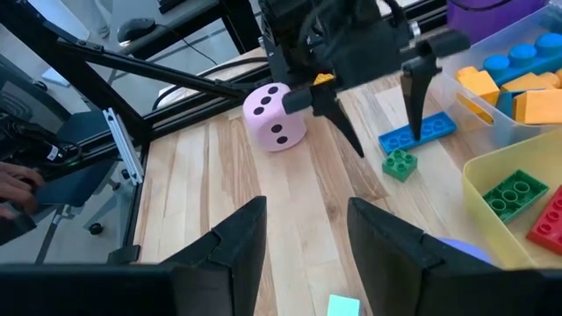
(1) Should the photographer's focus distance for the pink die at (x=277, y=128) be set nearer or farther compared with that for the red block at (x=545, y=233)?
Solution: farther
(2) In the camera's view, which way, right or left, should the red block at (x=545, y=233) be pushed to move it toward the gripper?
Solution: left
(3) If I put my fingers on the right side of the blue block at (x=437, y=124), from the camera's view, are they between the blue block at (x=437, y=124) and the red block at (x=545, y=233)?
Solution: yes
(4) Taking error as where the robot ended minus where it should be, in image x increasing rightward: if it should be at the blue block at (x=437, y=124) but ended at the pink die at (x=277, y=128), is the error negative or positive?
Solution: negative
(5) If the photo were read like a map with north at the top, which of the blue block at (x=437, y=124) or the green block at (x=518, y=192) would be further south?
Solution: the green block
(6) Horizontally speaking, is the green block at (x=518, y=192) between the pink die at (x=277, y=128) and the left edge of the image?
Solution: no
